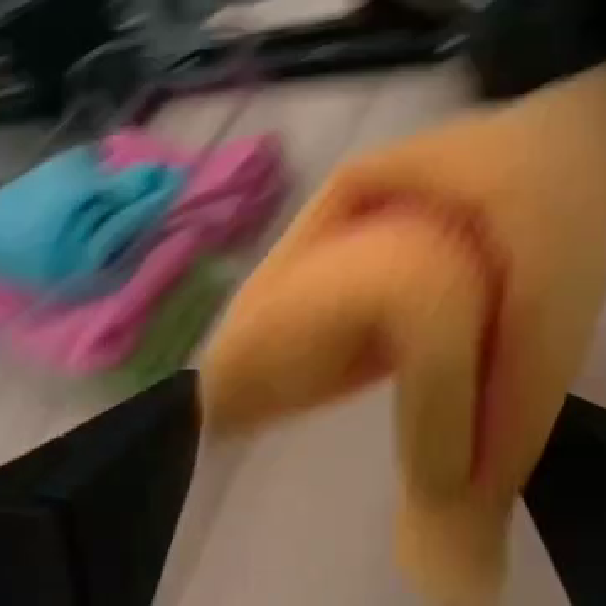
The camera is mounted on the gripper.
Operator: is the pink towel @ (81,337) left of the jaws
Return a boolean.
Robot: True
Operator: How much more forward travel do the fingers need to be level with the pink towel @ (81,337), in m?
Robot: Roughly 0.167 m.
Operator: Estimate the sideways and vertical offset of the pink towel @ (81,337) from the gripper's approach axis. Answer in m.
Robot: You'd move 0.133 m left and 0.057 m down.
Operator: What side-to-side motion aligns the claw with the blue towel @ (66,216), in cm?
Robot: Best guess: 14.1 cm left.
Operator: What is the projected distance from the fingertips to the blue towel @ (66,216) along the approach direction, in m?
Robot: 0.189 m or so.
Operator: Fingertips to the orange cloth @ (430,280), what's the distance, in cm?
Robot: Distance is 4.1 cm.
